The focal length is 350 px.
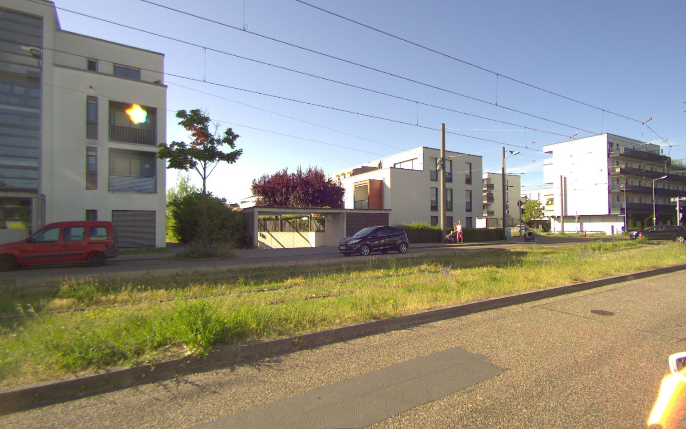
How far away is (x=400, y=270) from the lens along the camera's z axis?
10.8 meters

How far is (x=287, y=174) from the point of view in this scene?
113 ft

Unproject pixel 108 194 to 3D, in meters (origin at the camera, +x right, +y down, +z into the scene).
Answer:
(-13.76, -1.26, 20.43)

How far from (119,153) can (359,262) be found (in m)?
18.6

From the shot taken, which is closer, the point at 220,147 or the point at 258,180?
the point at 220,147

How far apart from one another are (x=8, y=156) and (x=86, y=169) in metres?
3.33

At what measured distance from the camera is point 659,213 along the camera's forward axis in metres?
66.8

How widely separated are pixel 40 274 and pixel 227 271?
481 cm

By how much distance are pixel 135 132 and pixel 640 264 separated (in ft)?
81.5

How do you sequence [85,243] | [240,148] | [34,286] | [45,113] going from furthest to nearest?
[45,113], [240,148], [85,243], [34,286]

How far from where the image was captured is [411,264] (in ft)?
38.1

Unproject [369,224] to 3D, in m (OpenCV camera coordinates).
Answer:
(1.85, 0.57, 26.81)

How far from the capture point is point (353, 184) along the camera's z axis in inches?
1388

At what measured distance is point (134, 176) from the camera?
21.3m

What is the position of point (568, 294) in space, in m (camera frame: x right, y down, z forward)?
(4.23, 1.41, 6.67)

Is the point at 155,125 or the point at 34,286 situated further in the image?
the point at 155,125

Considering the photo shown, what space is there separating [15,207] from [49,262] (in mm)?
13556

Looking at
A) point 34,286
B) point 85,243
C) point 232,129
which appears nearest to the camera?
point 34,286

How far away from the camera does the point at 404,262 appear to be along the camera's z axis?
12450 mm

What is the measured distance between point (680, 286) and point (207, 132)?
54.3 ft

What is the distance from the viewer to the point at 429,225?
98.6 ft

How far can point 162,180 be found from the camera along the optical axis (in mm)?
22001

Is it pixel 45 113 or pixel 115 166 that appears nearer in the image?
pixel 45 113
